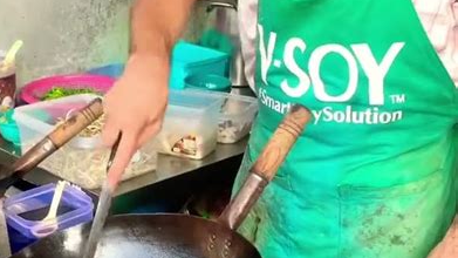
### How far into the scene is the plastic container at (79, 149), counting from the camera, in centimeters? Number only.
211.0

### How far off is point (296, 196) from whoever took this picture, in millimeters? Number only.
1824

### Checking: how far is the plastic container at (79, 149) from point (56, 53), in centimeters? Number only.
44.0

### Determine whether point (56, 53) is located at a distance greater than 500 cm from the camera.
No

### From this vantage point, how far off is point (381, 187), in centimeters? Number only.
175.7

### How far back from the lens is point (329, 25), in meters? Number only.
1.713

